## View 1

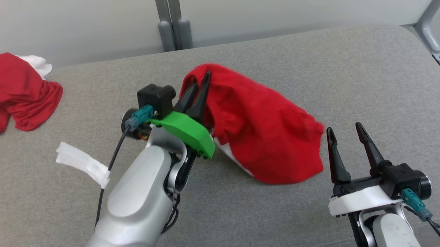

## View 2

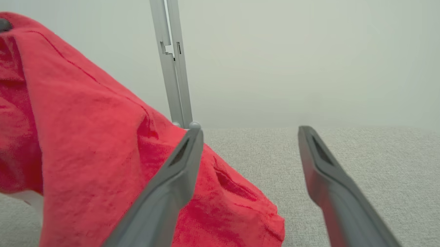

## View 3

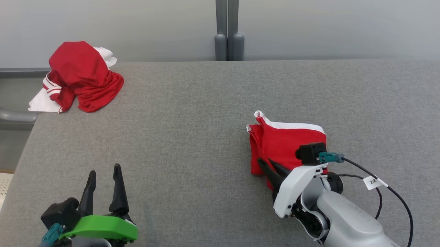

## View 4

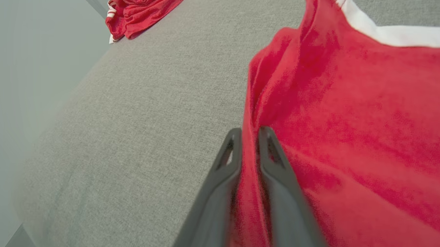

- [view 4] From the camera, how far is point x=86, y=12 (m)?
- 0.833m
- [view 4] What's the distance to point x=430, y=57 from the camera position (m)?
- 0.129m
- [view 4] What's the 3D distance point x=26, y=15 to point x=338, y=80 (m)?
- 0.917m
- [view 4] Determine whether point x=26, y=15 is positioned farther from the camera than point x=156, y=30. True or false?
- true
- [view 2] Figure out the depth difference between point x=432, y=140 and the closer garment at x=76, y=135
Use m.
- 0.246m
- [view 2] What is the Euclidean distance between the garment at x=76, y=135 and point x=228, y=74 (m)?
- 0.612m
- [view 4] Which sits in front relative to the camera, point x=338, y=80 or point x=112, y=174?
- point x=338, y=80
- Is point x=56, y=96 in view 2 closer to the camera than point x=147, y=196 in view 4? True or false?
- true
